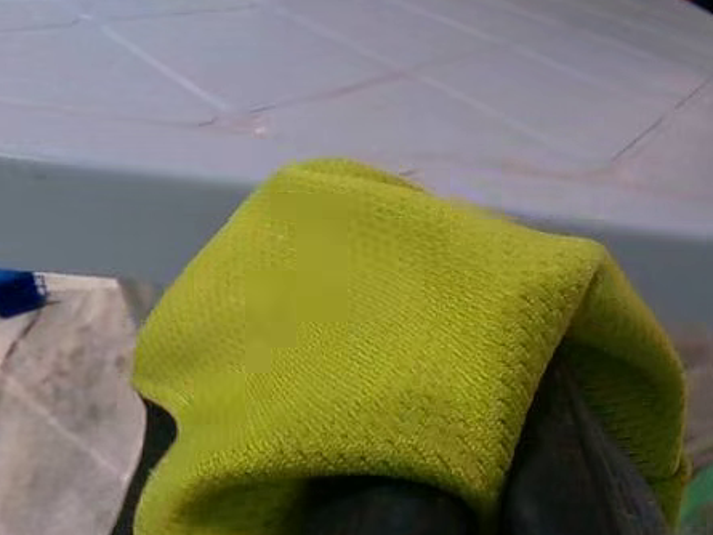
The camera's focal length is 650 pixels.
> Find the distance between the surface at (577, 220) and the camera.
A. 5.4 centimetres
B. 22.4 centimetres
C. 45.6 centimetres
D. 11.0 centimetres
B.
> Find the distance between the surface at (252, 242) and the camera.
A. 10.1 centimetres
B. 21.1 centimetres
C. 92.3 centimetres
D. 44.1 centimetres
A.
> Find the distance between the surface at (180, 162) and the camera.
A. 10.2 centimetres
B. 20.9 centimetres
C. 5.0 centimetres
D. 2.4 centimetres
B.
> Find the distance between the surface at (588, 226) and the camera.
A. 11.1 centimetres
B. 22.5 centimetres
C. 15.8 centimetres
B.
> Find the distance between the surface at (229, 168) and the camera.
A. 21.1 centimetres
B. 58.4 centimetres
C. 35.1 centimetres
A.
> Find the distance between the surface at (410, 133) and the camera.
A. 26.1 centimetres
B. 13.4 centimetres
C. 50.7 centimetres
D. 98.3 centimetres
A.
